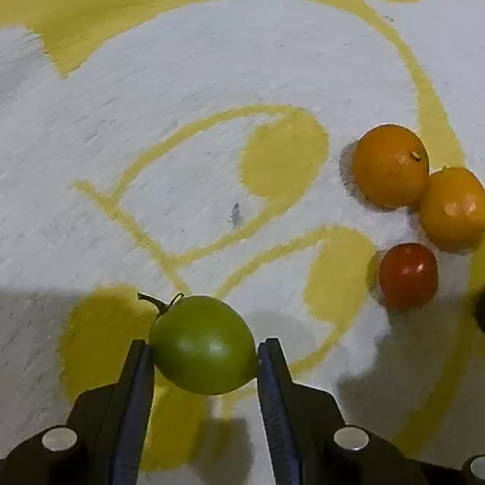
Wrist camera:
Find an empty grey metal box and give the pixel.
not in the image
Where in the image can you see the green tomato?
(201, 344)
